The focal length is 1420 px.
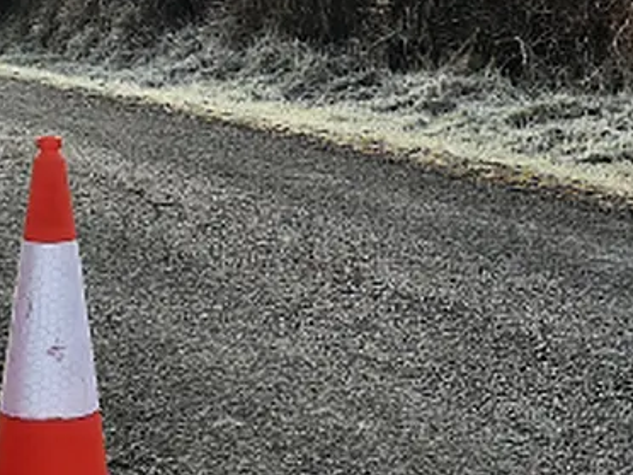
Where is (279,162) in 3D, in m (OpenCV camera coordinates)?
(-0.24, -0.49, 9.29)

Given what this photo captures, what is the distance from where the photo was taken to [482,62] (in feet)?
41.5

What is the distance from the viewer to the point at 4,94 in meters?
12.4

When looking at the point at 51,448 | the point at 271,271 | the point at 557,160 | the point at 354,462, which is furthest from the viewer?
the point at 557,160

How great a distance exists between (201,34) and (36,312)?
39.6 feet

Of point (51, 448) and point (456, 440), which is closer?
point (51, 448)

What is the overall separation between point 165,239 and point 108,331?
1535mm

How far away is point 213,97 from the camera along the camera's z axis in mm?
13119

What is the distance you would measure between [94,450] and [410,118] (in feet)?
26.9

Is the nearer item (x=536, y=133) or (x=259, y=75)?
(x=536, y=133)

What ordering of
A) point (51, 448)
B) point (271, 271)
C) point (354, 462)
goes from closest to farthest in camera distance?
point (51, 448) → point (354, 462) → point (271, 271)

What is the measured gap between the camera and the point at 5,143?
9.93 meters

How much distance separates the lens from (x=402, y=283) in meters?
6.48

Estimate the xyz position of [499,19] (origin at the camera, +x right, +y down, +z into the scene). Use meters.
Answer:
(1.63, -1.94, 12.67)

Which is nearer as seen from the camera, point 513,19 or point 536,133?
point 536,133

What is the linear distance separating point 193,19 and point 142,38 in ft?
2.05

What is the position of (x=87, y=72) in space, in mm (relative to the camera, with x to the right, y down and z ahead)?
(-2508, -1809, 15591)

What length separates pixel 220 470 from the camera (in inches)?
175

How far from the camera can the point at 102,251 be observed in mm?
7034

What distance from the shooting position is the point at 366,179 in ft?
28.8

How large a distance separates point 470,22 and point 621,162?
3475 millimetres

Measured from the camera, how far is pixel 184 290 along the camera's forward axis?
251 inches

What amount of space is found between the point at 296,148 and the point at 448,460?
18.0 feet
